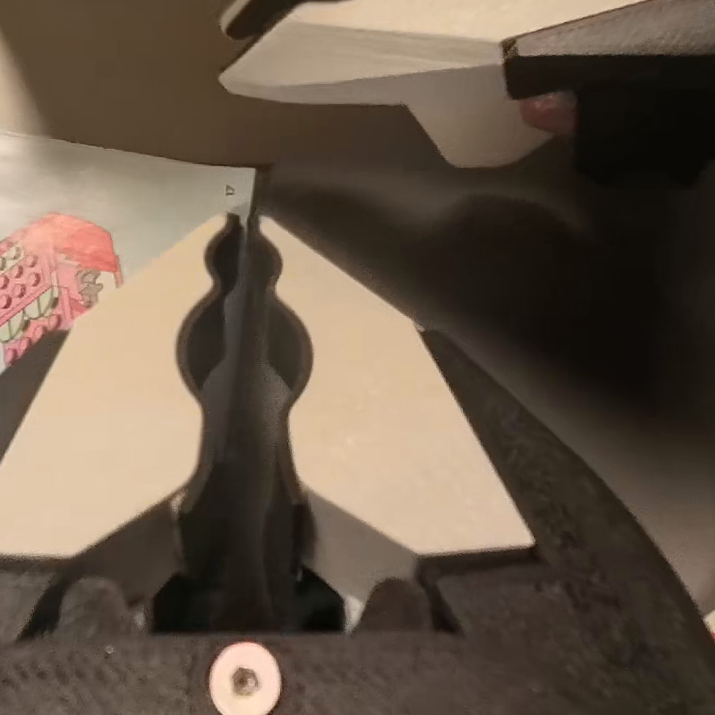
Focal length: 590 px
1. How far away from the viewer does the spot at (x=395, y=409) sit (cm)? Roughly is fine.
9 centimeters
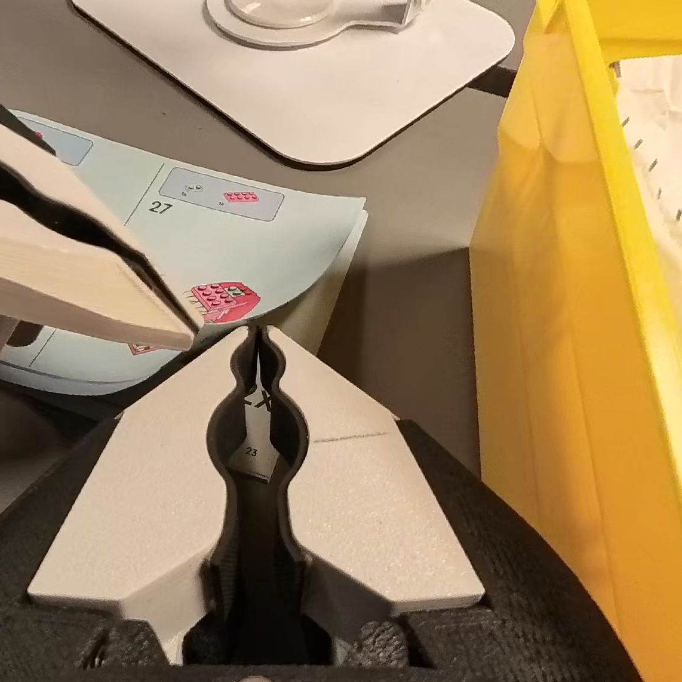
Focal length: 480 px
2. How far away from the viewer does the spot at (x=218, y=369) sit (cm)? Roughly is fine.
11 centimeters
